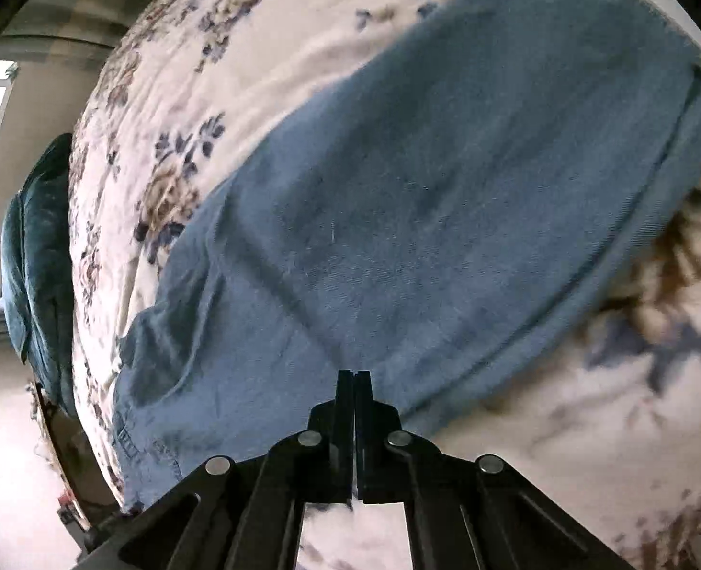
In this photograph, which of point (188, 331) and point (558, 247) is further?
point (188, 331)

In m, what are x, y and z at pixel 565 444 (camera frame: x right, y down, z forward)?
(0.131, 0.094, 0.123)

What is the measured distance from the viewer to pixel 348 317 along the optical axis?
0.169m

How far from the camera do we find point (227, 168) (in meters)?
0.239

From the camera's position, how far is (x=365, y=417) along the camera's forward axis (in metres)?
0.086

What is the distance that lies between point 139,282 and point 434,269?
363 mm

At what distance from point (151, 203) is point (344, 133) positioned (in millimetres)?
298

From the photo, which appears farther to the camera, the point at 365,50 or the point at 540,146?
the point at 365,50

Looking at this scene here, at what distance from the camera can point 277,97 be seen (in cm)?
21.4

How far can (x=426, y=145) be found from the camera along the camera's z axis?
0.143 m

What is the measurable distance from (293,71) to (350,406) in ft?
0.860

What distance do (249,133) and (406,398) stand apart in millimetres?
244

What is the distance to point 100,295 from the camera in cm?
41.2

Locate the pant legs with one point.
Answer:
(426, 193)

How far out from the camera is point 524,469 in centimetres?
13.3

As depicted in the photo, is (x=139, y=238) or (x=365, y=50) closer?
(x=365, y=50)

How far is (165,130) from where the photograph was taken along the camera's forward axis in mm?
307

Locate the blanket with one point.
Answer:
(617,432)

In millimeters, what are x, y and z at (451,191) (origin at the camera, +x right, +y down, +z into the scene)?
(52, -50, 142)
